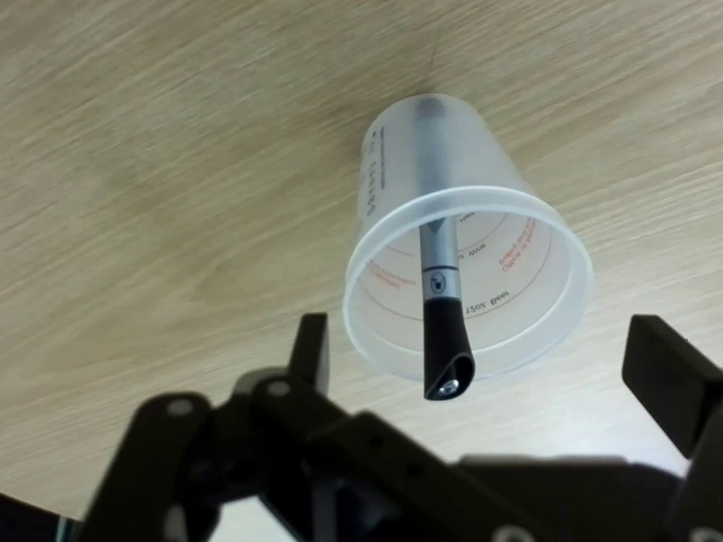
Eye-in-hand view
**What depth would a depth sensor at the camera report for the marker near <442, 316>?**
0.220 m

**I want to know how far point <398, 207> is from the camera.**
0.189 m

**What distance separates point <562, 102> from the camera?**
0.265 m

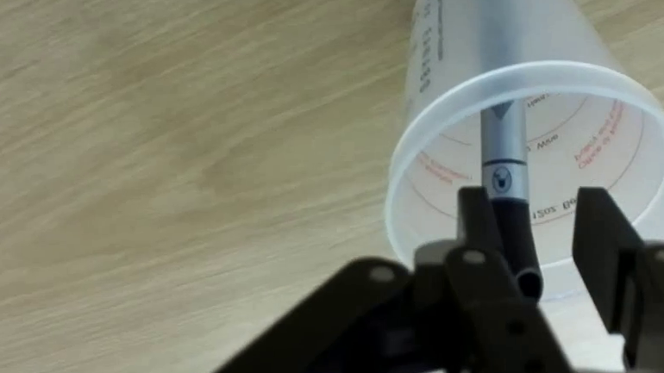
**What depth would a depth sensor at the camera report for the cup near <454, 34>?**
0.191 m

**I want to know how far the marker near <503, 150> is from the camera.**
0.193 m

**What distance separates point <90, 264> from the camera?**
0.378 m

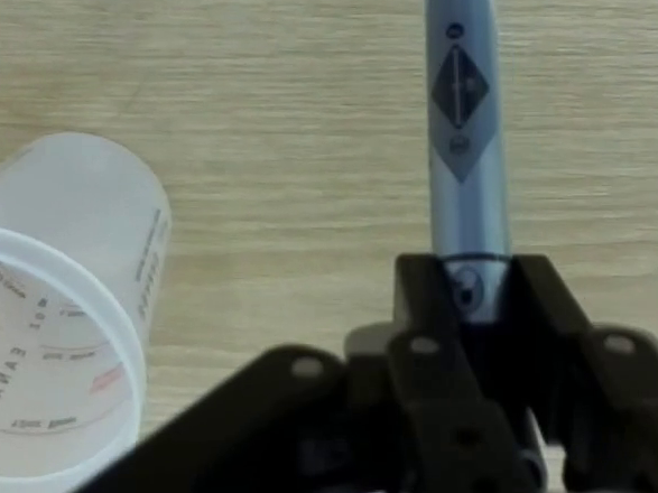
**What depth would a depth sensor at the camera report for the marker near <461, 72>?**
0.165 m

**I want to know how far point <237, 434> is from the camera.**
0.105 m

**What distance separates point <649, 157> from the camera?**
0.300 m

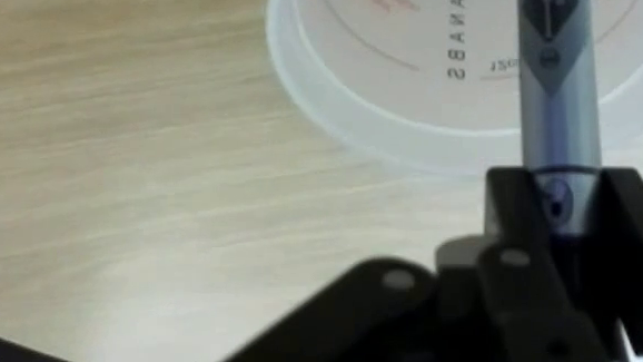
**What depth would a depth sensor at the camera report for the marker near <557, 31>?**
0.158 m

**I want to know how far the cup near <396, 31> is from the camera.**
0.207 m

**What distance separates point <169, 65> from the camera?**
0.343 m

